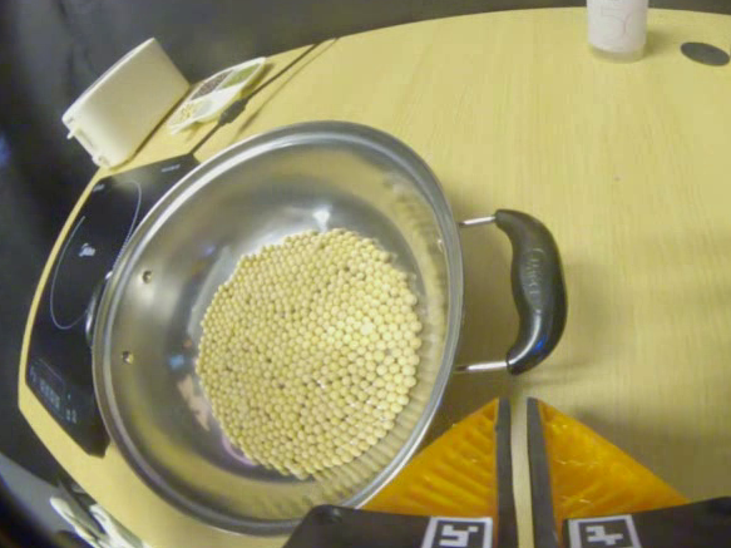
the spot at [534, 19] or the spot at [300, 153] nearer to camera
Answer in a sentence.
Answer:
The nearer one is the spot at [300, 153].
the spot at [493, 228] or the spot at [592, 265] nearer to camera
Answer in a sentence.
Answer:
The nearer one is the spot at [592, 265].
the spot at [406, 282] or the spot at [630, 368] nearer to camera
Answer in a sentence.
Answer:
The nearer one is the spot at [630, 368].
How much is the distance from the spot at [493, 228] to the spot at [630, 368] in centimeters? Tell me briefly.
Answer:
roughly 13.2 cm
